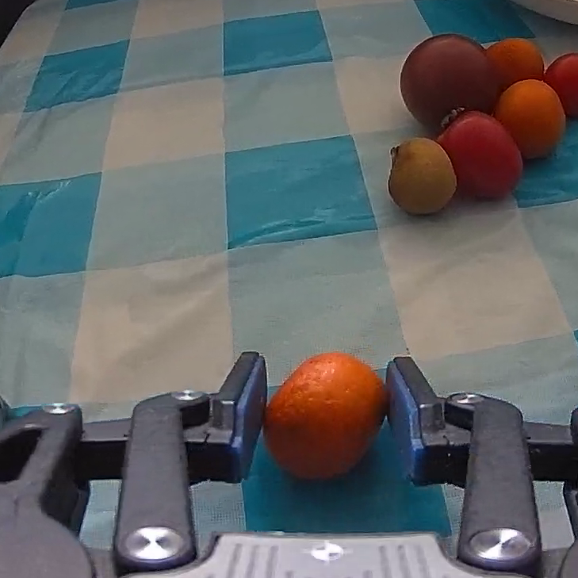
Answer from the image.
Would a robot that believes the small yellow-brown fruit at <423, 179> is further left than the orange fruit at <322, 419> in this view be mistaken? Return JSON. Answer: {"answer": "yes"}
If I stand where the camera is, which way do I move my hand to go from the small yellow-brown fruit at <423, 179> to the orange fruit at <322, 419>, left or right? Return JSON. Answer: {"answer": "left"}
Treating the picture as a map oriented with north at the top, which is further south: the orange fruit at <322, 419> or the small yellow-brown fruit at <423, 179>? Return JSON. Answer: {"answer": "the orange fruit"}
